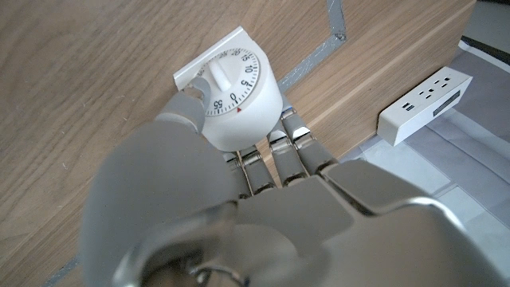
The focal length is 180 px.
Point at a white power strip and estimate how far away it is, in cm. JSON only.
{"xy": [425, 104], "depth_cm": 32.0}
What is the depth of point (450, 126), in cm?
37.7
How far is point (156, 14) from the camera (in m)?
0.140
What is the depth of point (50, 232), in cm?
23.6
